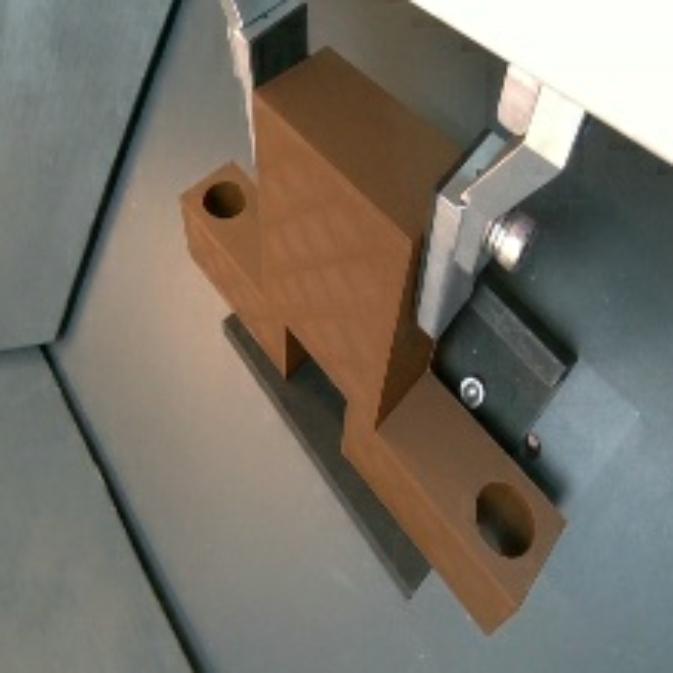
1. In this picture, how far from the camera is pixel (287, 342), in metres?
0.195 metres, roughly.
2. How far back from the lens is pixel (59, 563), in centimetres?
29.8 centimetres or so.
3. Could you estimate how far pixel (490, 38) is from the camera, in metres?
Its depth is about 0.073 metres.
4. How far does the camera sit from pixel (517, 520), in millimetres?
166 millimetres from the camera.
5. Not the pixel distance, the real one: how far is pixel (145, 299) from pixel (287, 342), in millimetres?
Looks like 153 millimetres.
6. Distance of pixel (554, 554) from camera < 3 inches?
Nope.
